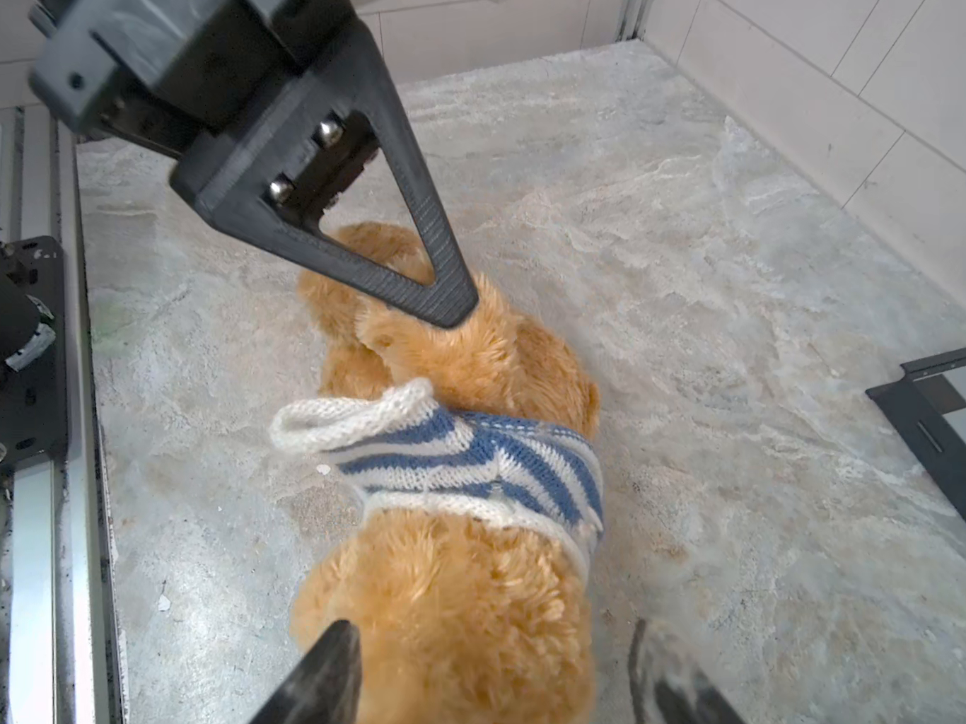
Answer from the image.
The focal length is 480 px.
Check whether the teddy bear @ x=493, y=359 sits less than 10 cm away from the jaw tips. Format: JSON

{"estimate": true}

